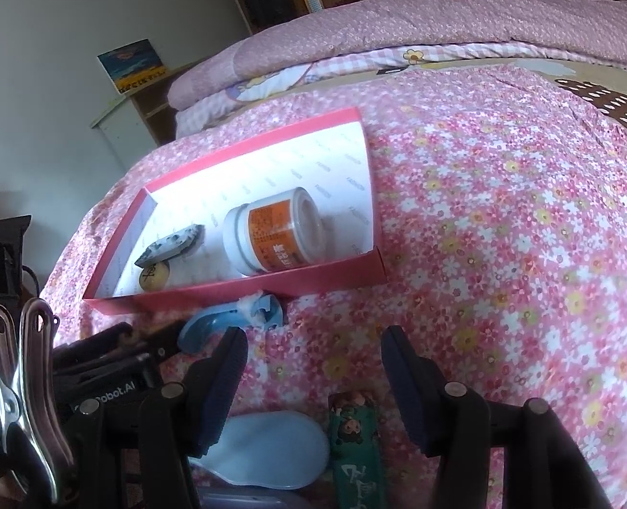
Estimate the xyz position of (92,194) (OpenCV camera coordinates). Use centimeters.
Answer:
(-117.6, -31.8, 123.5)

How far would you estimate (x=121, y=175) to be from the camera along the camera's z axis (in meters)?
1.407

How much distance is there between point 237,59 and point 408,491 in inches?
36.52

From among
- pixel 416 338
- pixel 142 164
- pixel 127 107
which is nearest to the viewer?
pixel 416 338

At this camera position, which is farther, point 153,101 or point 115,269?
point 153,101

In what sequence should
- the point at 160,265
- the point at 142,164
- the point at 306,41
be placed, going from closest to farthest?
the point at 160,265, the point at 142,164, the point at 306,41

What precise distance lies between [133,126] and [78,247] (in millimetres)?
1170

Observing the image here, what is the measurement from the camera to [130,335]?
21.6cm

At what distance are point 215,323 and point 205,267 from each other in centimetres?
6.5

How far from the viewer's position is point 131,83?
4.547 feet

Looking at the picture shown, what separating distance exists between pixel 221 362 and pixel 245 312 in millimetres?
80

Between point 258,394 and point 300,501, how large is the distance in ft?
0.218

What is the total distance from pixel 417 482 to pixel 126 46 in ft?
7.537

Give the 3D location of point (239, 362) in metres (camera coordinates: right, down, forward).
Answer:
(-0.027, 0.040, 0.103)

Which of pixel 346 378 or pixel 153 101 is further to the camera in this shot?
pixel 153 101

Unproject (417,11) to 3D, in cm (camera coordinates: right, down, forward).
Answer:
(26.0, -61.4, 52.7)

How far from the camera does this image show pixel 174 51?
67.67 inches

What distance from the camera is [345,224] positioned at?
0.665 feet

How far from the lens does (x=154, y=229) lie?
0.305 metres

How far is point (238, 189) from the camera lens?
0.285 meters

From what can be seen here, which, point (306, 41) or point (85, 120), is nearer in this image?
point (306, 41)

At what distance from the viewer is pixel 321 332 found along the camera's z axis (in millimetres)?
163

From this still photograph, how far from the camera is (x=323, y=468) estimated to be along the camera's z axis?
0.351 ft
